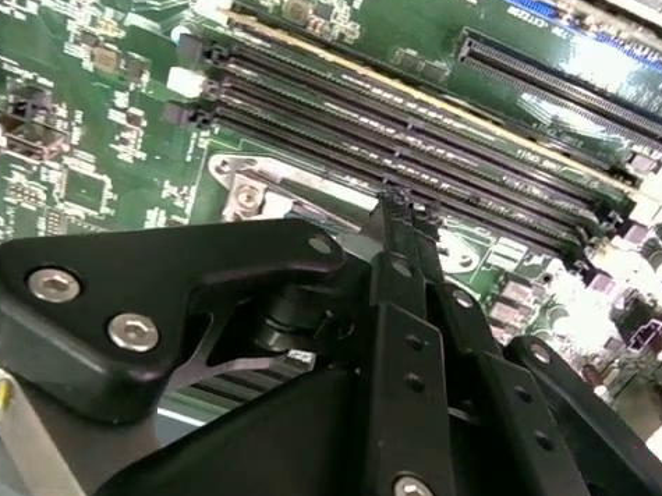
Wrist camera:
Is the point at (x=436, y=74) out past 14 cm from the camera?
yes

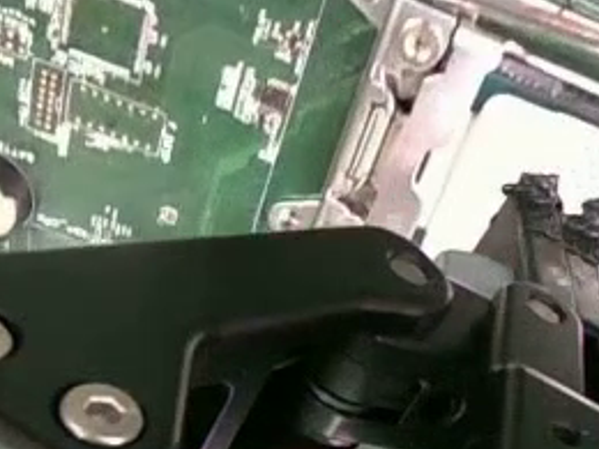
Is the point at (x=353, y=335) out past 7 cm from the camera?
yes

